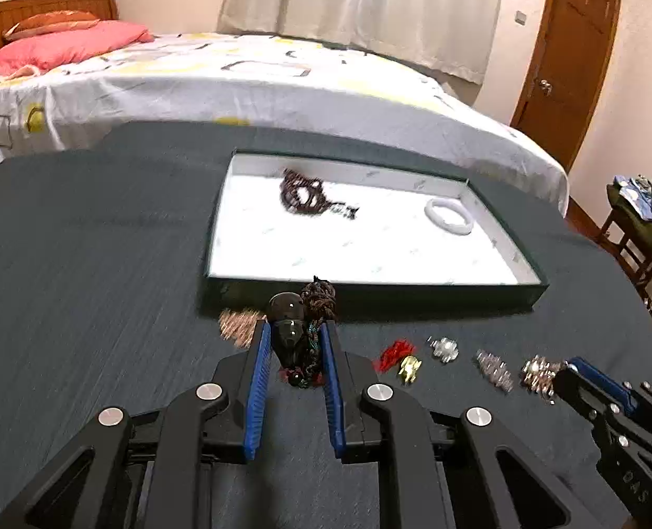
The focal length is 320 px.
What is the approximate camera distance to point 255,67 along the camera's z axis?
0.68 m

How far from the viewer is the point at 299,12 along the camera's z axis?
143.0cm

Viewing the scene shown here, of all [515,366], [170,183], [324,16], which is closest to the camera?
[515,366]

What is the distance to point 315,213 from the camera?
33.9 cm

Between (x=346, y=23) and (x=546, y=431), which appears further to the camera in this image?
(x=346, y=23)

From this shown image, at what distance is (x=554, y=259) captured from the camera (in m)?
0.40

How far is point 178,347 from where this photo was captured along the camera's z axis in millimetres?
197

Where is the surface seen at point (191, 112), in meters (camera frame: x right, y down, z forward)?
(-0.266, -0.306, 0.558)

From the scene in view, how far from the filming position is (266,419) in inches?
6.93

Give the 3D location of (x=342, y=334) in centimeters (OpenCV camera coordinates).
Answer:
(1.2, 5.2, 23.5)

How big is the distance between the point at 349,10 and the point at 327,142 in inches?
59.43

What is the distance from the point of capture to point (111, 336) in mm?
186

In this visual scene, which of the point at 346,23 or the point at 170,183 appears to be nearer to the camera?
the point at 170,183

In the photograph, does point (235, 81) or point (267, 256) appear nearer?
point (267, 256)

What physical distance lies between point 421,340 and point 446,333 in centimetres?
2.8

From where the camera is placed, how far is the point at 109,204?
284mm

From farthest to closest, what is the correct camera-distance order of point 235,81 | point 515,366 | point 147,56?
point 147,56 → point 235,81 → point 515,366

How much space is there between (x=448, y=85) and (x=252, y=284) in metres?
2.13

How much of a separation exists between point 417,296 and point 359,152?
14.23 inches

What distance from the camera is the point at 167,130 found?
1.617 feet

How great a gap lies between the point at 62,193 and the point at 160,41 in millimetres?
1439

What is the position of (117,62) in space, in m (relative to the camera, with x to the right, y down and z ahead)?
(-0.620, -0.616, 0.682)

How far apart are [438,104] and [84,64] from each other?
1040 millimetres
